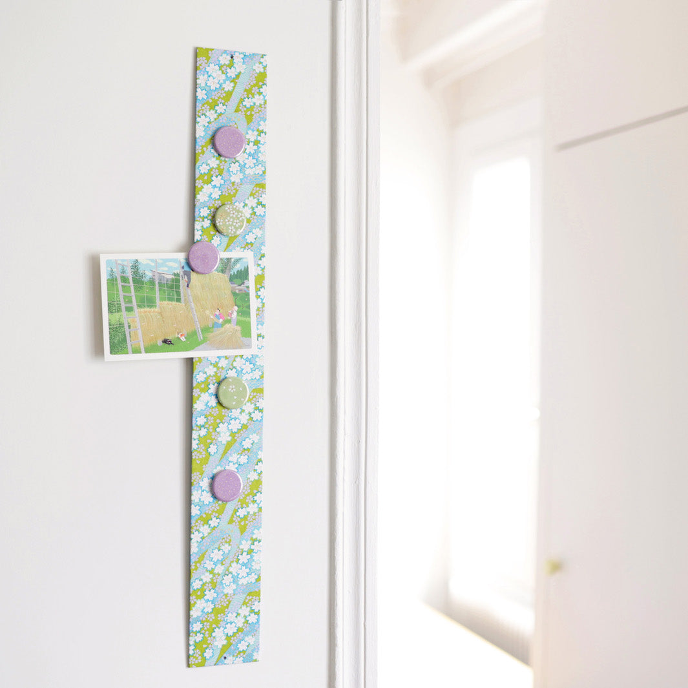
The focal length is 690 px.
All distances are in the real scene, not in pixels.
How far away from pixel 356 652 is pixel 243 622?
0.15 m

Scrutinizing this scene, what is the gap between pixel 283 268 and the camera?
2.52ft

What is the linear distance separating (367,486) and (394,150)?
7.03 feet

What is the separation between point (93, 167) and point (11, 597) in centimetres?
43

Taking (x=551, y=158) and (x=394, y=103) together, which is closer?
(x=551, y=158)

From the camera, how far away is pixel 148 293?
27.3 inches

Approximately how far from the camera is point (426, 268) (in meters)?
2.82

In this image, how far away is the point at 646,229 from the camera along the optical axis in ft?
4.51

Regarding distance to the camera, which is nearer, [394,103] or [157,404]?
[157,404]

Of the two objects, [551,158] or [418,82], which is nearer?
[551,158]

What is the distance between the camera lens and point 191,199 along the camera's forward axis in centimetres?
73

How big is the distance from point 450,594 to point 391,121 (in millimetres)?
1927

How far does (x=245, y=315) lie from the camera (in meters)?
0.73

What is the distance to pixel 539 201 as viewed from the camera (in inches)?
95.0

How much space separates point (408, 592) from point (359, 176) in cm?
237

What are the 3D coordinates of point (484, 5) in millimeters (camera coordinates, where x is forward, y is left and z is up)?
(2223, -449, 1084)

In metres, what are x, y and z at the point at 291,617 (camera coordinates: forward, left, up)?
(0.79, 0.06, -0.31)

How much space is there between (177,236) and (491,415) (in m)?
2.12

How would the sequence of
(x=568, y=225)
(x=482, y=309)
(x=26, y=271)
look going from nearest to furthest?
(x=26, y=271) → (x=568, y=225) → (x=482, y=309)

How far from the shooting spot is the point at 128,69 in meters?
0.70

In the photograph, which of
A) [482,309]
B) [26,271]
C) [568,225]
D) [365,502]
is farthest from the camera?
[482,309]

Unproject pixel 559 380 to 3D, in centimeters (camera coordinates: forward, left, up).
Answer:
(160, -50, -8)

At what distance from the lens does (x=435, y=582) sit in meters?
2.88
